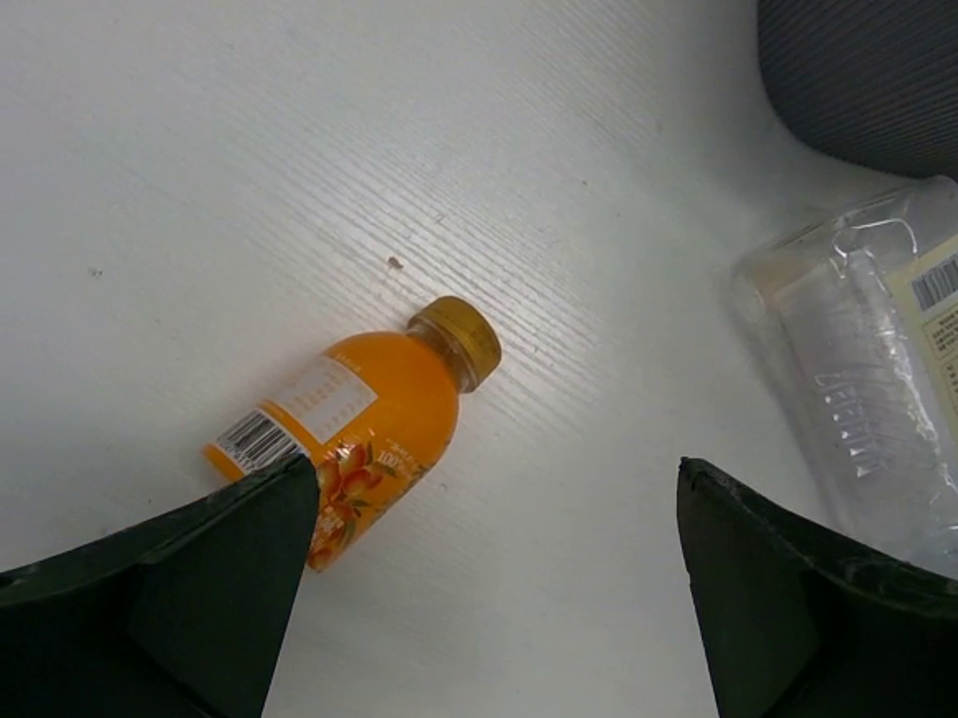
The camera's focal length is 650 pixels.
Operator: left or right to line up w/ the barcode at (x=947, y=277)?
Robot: Right.
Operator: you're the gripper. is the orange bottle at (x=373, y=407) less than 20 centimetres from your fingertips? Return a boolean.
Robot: True
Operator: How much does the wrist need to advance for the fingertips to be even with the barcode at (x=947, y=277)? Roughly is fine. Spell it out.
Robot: Fourteen centimetres.
